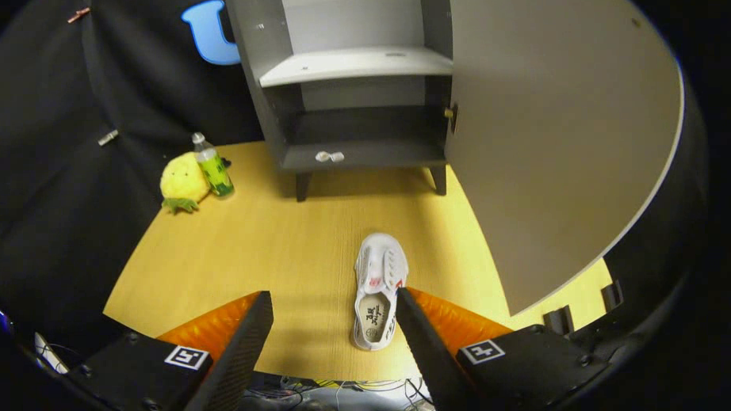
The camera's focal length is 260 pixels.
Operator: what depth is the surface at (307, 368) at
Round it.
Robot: 33 cm
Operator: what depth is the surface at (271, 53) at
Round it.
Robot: 40 cm
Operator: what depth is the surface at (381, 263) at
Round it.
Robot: 41 cm
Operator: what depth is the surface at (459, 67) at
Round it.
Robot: 32 cm
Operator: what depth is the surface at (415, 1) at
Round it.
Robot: 42 cm
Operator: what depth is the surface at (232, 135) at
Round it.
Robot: 82 cm
